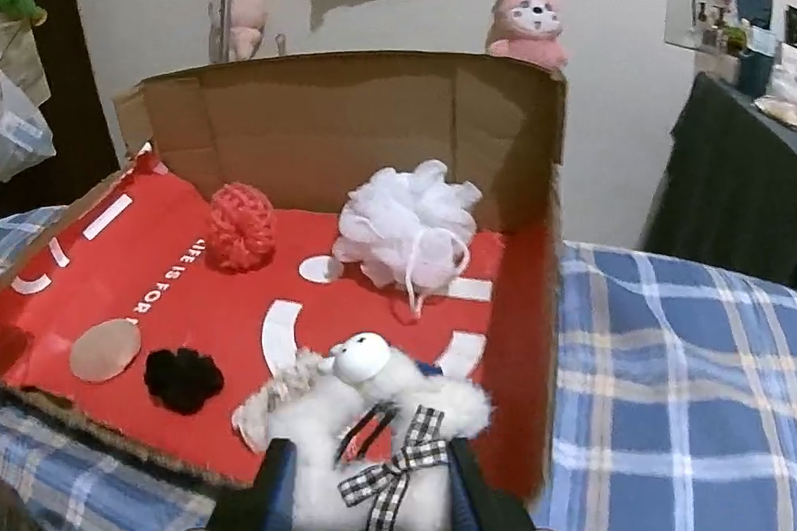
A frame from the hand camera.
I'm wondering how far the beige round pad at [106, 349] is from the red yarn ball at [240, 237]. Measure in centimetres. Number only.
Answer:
12.2
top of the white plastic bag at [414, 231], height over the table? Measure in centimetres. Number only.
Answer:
6.0
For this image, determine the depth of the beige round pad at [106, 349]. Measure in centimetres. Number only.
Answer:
28.7
